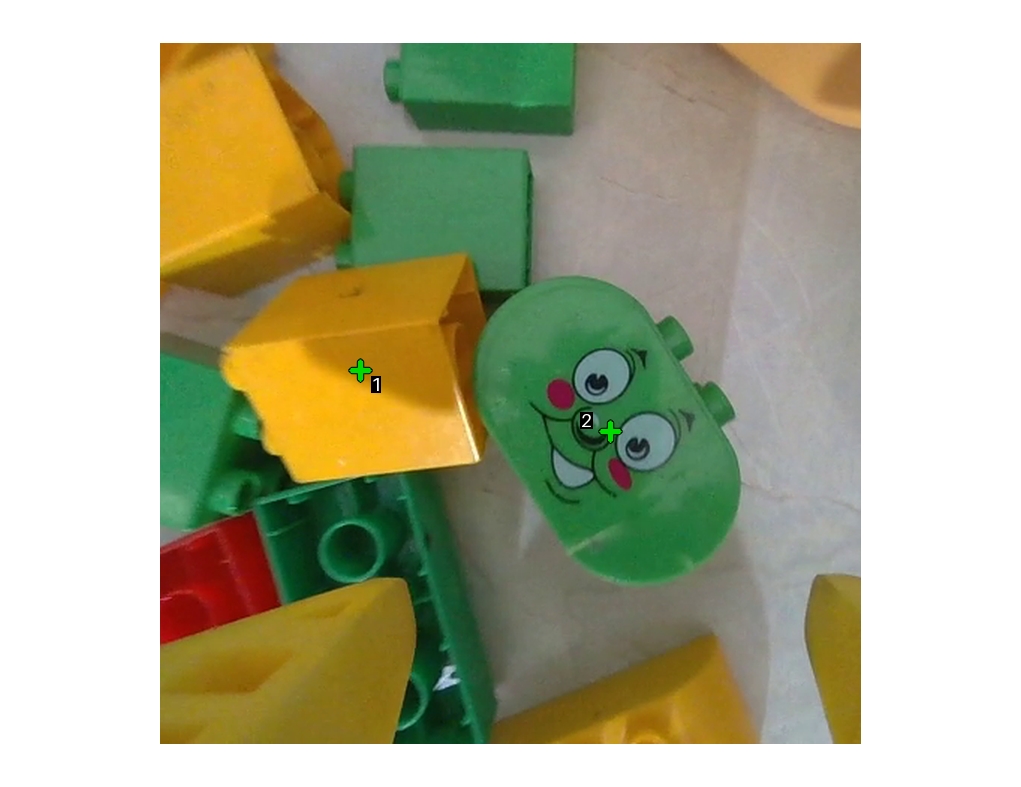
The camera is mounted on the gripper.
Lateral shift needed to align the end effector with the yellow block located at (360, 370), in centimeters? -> left 4.3 centimeters
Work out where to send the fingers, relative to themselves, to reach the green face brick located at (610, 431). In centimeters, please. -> right 0.0 centimeters, then up 1.5 centimeters, then forward 2.9 centimeters
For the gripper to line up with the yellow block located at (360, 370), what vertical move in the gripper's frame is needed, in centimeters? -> up 3.0 centimeters
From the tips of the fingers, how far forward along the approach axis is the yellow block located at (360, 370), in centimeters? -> about 2.5 centimeters
